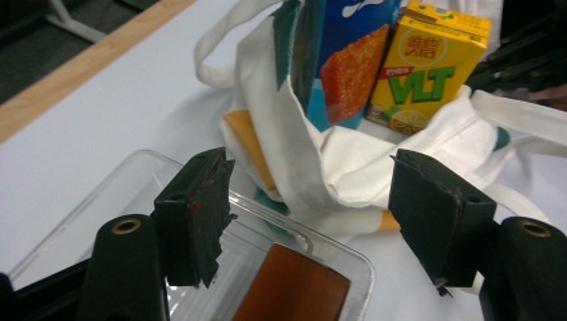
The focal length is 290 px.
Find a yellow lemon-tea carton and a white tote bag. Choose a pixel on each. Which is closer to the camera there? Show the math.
Yellow lemon-tea carton: at (440, 42), depth ≈ 21.2 cm
White tote bag: at (320, 170), depth ≈ 14.4 cm
Compare the depths: 14.4 < 21.2
Closer: white tote bag
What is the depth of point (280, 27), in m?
0.189
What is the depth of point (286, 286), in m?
0.151
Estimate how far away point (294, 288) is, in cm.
15.1
